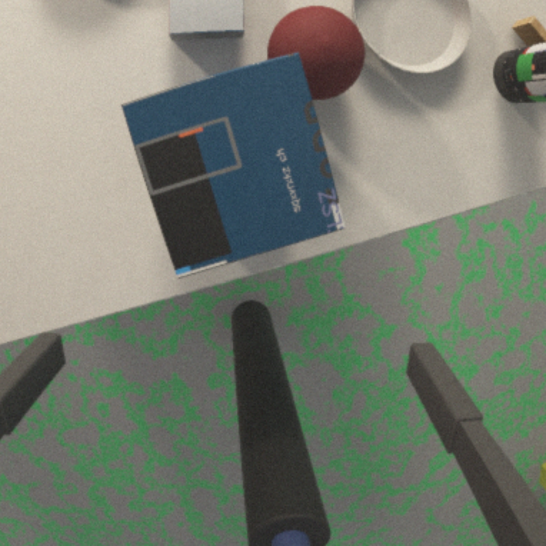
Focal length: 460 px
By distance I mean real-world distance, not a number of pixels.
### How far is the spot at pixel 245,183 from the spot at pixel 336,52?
14 cm.

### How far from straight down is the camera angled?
18 deg.

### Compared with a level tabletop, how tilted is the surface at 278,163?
0 deg.

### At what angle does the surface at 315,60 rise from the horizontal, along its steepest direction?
23 deg.

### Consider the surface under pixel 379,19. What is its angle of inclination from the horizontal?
0 deg.

